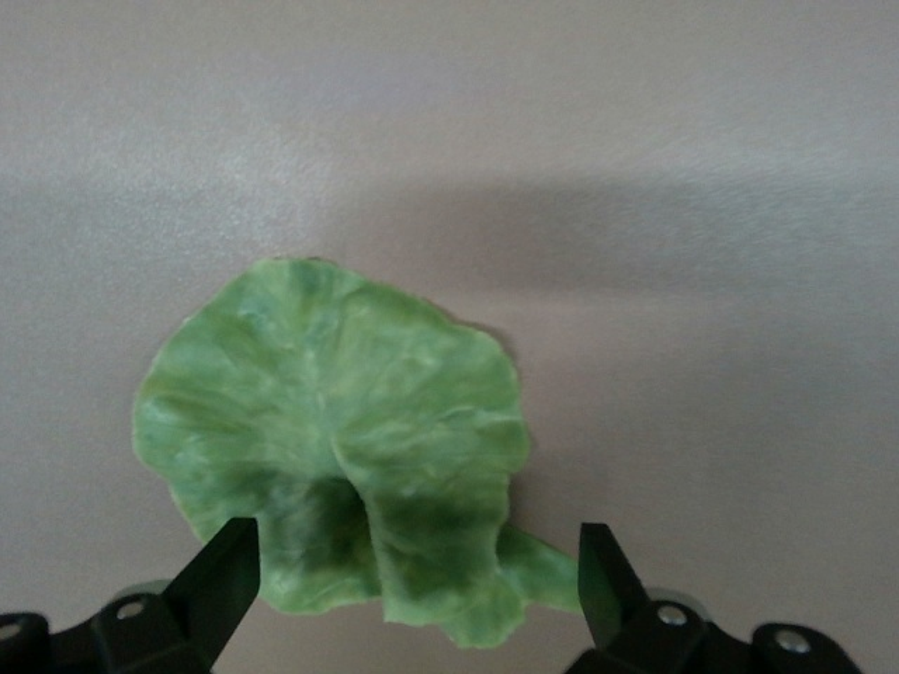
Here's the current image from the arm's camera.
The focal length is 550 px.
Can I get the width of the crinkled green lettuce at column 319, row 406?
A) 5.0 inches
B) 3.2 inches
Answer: A
